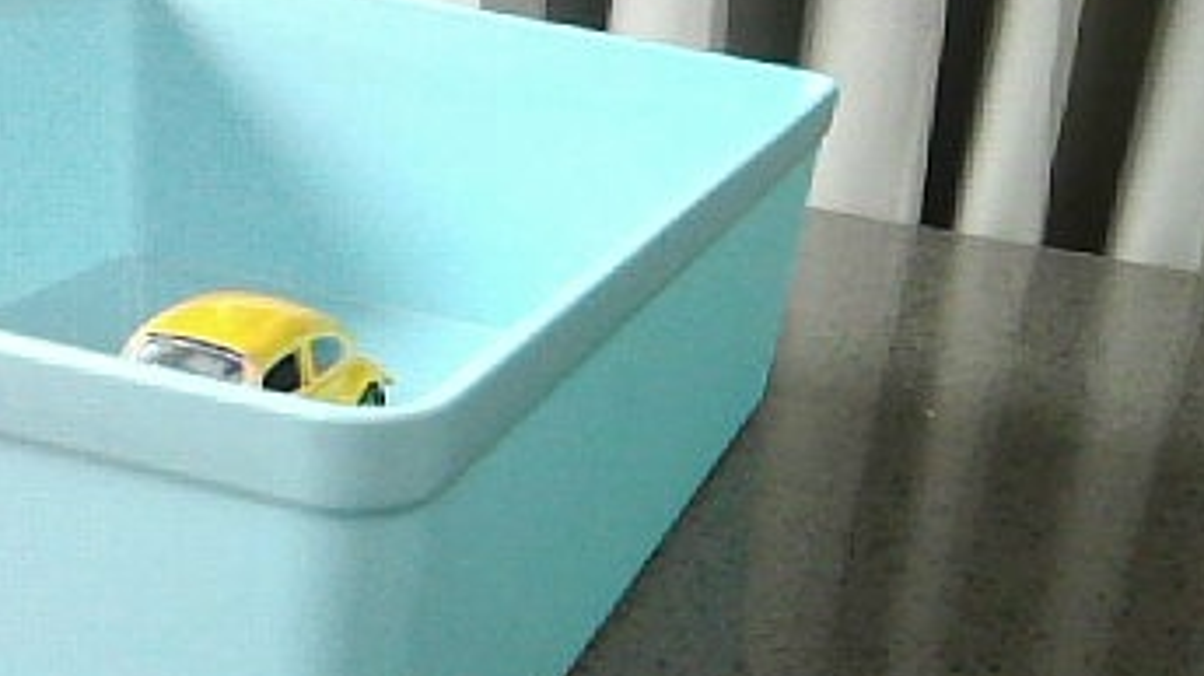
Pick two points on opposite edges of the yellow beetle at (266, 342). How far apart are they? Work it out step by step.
Actual size: about 6.1 cm
Endpoints: (153, 319), (383, 367)
Apparent size = sqrt((383 - 153)^2 + (367 - 319)^2) = 235 px
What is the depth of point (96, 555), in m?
0.238
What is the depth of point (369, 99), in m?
0.541
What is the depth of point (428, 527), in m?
0.242
